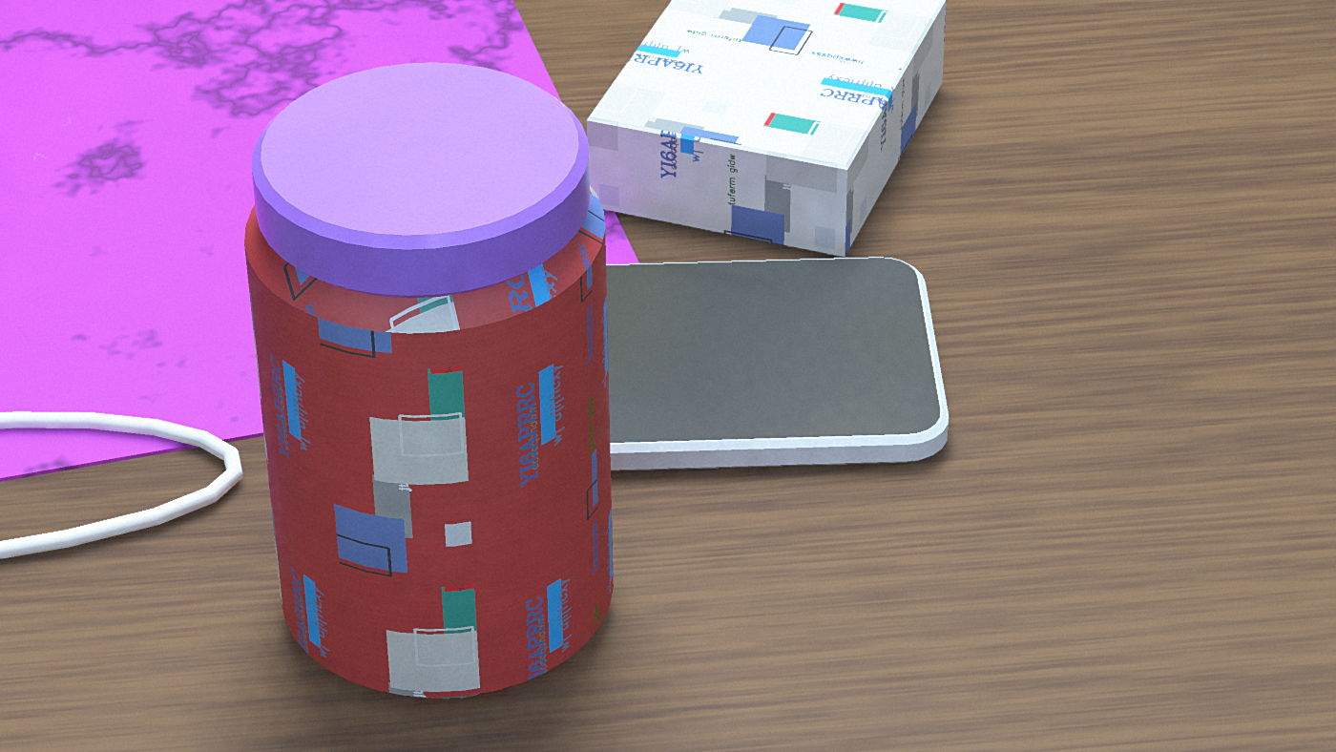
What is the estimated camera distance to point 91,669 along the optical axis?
2.369ft

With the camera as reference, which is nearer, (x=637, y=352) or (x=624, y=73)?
(x=637, y=352)

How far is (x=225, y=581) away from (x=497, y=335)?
0.417 ft

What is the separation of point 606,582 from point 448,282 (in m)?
0.105

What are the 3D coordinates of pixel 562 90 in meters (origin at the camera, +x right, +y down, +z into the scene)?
(-0.029, -0.079, 0.913)

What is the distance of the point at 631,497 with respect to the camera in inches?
30.27

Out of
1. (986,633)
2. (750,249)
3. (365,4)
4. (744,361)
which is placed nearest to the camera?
(986,633)

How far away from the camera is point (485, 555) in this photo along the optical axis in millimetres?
684

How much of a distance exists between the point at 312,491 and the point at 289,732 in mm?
58

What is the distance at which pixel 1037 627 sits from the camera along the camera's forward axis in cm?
73.1

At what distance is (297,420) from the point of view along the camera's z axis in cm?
67.4

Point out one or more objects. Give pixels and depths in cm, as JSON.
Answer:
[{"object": "jar", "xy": [433, 377], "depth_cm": 65.4}]

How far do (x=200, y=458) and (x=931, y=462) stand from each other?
0.174 metres

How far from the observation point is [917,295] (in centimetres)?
81.7

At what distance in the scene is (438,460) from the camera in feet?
2.187

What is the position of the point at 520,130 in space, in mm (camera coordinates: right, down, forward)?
(-30, -50, 669)

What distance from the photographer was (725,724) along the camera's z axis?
0.706m

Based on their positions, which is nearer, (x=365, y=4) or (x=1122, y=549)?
(x=1122, y=549)
